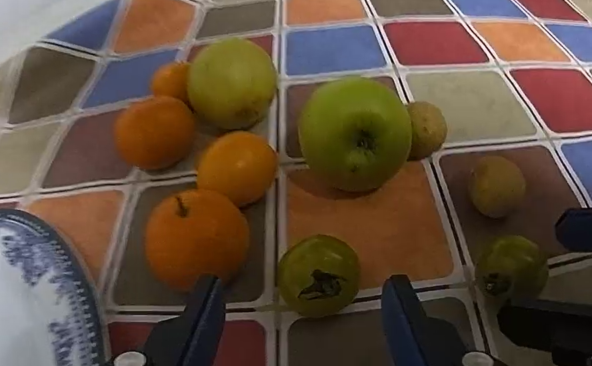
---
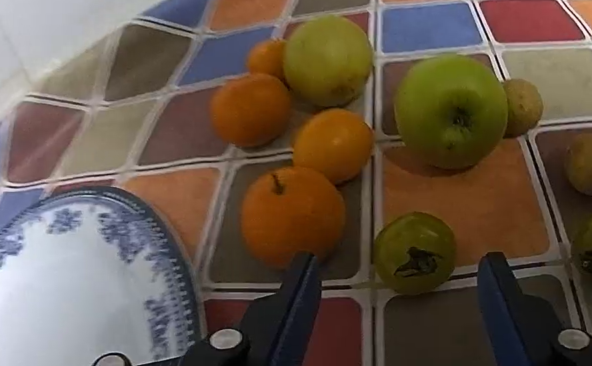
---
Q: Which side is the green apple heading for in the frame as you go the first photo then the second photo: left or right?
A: right
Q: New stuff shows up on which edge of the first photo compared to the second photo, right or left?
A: right
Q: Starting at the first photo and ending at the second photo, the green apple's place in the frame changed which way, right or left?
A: right
